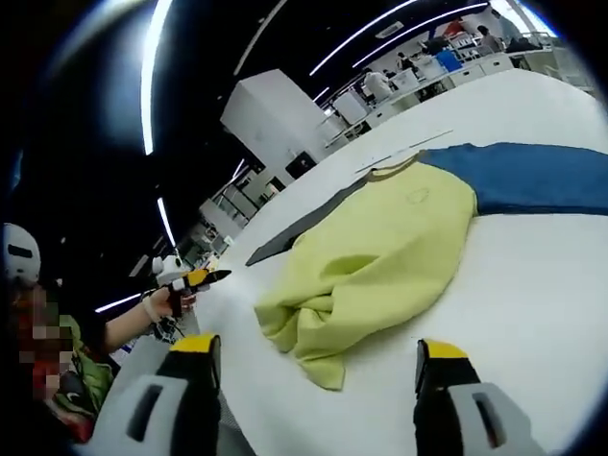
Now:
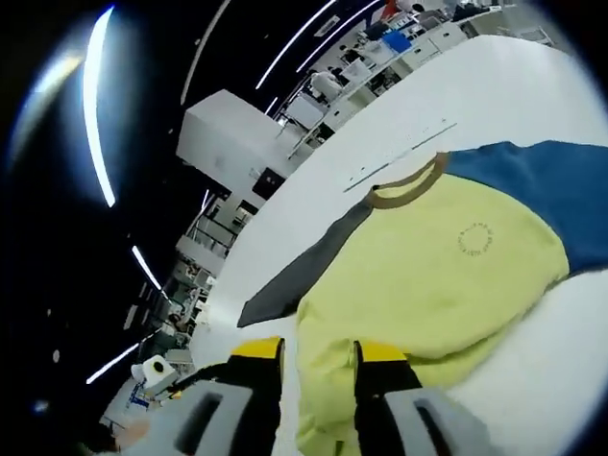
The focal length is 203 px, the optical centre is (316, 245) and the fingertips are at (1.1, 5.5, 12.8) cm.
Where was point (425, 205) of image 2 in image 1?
[397, 179]
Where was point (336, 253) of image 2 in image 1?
[334, 209]
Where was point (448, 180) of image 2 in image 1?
[417, 165]
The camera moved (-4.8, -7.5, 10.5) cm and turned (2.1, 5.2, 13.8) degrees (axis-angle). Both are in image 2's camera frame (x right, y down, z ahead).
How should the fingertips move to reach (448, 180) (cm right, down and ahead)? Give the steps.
Match in image 1: (417, 165)
Lens distortion: too large to triangulate
Depth ≈ 18.9 cm
Right of the camera ≈ 15.2 cm
Down from the camera ≈ -7.6 cm
Offset = (right, down, depth) − fingertips = (15.2, -7.6, 18.9) − (1.1, 5.5, 12.8) = (14.1, -13.1, 6.1) cm
If I closed now, would that point be between the fingertips? no
